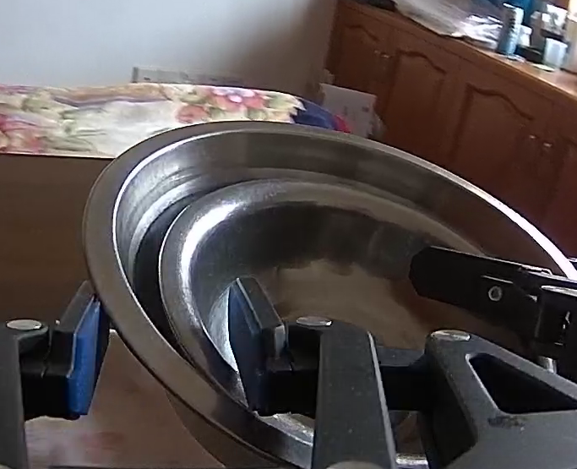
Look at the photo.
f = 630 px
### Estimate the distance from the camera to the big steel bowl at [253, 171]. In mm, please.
Approximately 219 mm.

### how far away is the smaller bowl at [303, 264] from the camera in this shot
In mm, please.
Approximately 219 mm.

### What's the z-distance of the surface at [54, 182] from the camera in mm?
Approximately 445 mm.

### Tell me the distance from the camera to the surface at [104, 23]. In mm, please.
Approximately 2054 mm.

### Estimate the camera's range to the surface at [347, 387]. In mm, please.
Approximately 85 mm.

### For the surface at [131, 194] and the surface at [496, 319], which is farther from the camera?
The surface at [496, 319].

